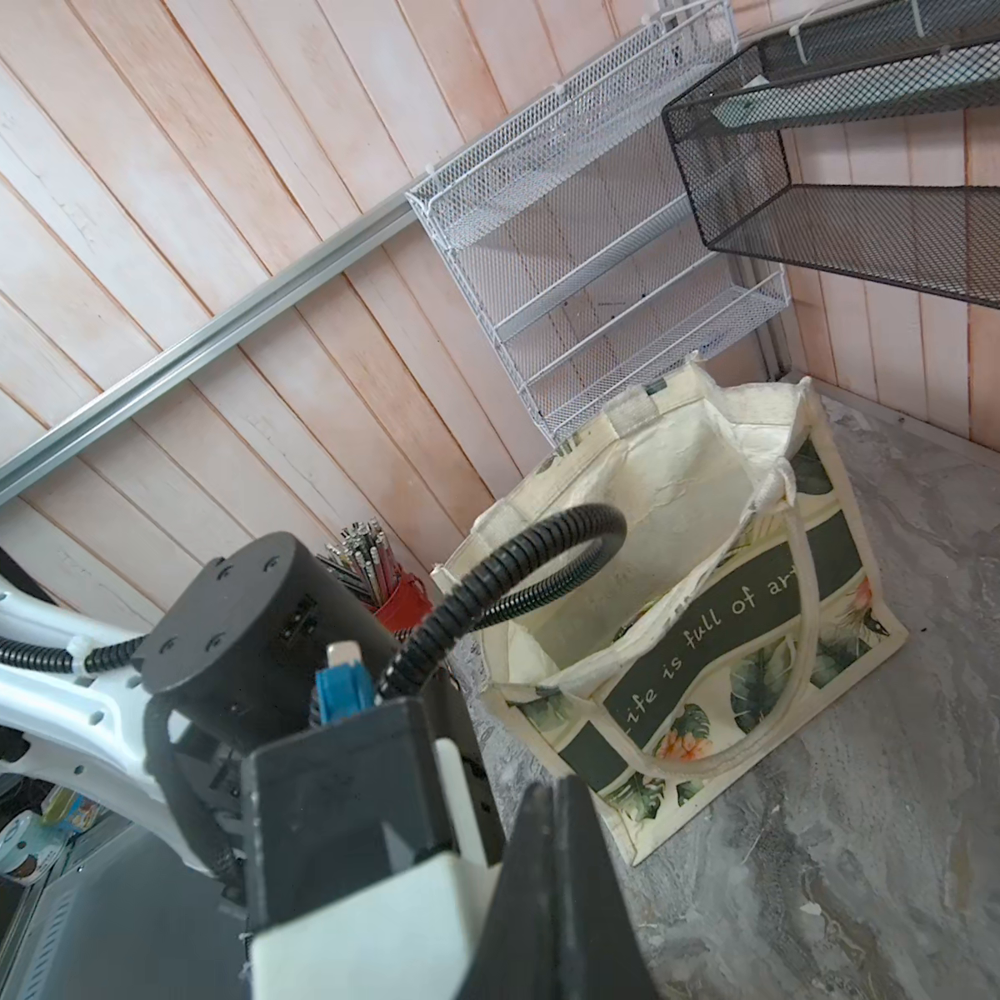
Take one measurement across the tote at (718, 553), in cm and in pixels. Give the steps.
True size ≈ 28.2 cm
Opposite edges: (509, 728), (837, 456)
Size in the image = √((837 - 509)² + (728 - 456)²) = 426 px
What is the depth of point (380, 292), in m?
0.644
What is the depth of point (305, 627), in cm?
17.3
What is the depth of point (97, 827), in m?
0.824
